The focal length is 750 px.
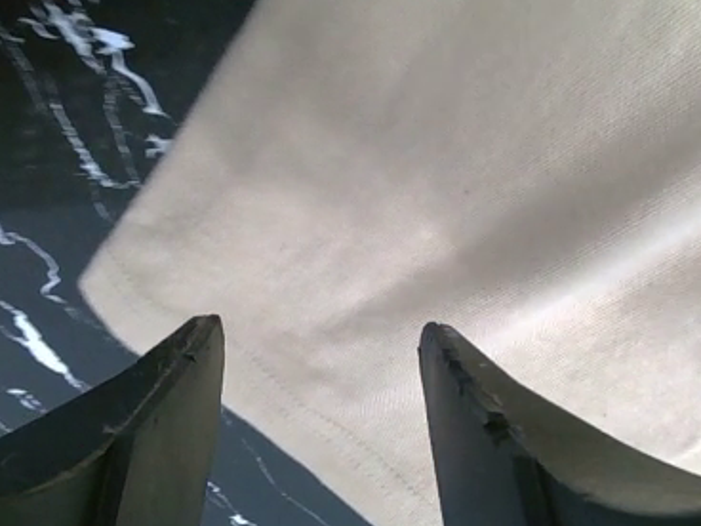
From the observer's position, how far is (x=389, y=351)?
20.2 cm

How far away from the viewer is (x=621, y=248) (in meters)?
0.159

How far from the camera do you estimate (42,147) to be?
212mm

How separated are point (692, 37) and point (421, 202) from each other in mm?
66

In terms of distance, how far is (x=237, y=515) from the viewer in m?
0.280

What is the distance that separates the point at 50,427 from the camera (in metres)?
0.088

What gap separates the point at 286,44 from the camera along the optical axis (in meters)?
0.163

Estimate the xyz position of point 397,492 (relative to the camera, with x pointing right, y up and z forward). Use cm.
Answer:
(1.4, -7.1, 23.4)

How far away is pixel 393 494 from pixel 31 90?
0.161 metres

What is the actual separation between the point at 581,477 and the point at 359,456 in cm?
16.3

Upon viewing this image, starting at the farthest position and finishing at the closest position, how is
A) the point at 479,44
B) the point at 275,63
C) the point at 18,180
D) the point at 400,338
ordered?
the point at 18,180
the point at 400,338
the point at 275,63
the point at 479,44

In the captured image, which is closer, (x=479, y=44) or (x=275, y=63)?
(x=479, y=44)

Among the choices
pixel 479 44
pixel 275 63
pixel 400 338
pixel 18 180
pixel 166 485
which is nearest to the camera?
pixel 166 485

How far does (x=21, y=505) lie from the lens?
0.054 meters

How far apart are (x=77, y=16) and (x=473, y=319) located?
12.4 centimetres

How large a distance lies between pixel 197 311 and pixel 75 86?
0.074 meters

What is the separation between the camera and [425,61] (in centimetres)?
15.2

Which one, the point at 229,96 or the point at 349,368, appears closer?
the point at 229,96

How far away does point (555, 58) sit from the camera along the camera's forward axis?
0.142 metres

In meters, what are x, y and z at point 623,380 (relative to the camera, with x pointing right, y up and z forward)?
(0.064, -0.028, 0.178)

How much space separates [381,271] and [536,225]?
0.042 metres

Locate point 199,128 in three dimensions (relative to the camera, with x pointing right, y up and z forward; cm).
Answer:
(-3.8, 3.4, 18.6)
